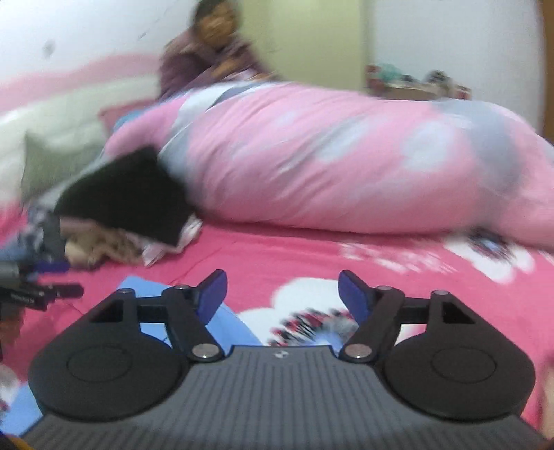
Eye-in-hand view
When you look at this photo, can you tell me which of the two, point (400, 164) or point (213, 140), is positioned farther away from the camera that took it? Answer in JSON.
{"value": "point (213, 140)"}

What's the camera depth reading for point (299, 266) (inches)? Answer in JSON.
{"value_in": 16.4}

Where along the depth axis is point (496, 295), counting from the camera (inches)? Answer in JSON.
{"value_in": 12.2}

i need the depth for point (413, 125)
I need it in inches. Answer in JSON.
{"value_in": 15.4}

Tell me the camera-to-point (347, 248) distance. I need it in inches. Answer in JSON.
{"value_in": 16.7}

